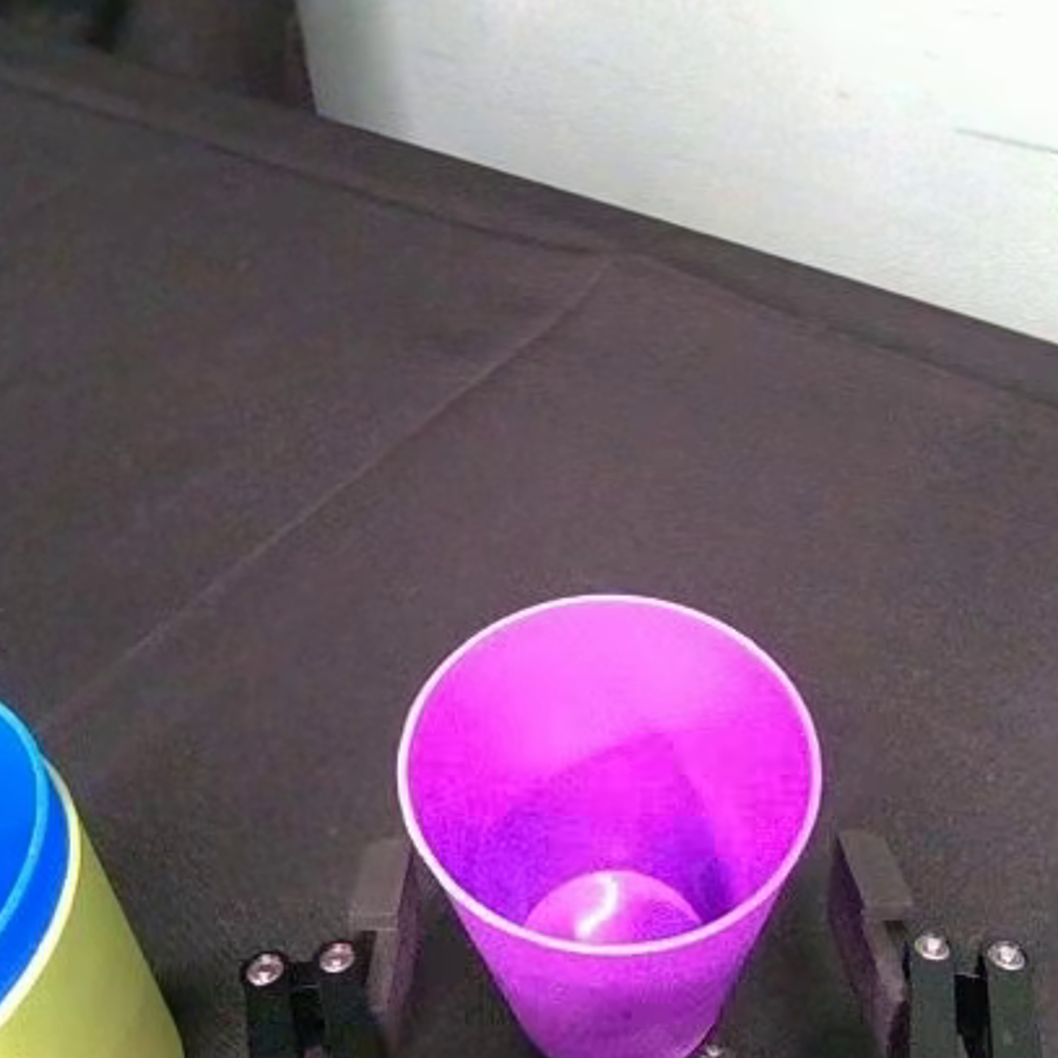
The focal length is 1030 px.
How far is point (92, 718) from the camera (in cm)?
26.8
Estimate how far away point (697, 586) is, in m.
0.29
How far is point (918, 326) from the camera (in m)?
0.37
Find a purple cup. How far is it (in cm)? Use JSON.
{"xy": [609, 757], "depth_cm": 20.2}
